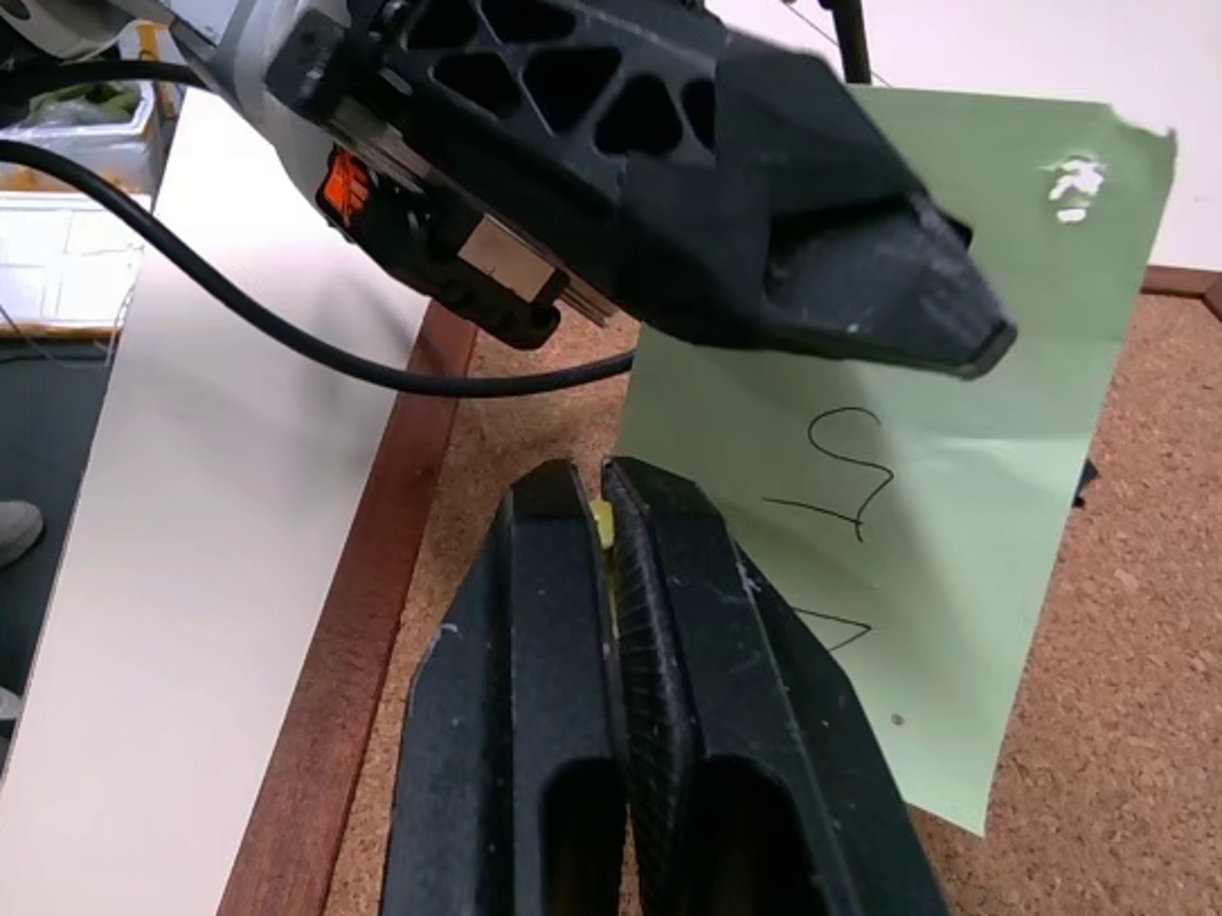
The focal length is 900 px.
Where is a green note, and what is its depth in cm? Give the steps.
Position in the image: (919, 545)
Endpoints: (646, 353), (1075, 479)
Size in pixels = sqrt((1075 - 646)^2 + (479 - 353)^2) = 447 px
Real size ≈ 5.5 cm
Depth = focal length * real size / size in pixels = 900 * 5.5 / 447 = 11.1 cm
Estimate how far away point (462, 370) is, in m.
0.261
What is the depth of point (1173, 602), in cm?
21.0
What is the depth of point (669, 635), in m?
0.068
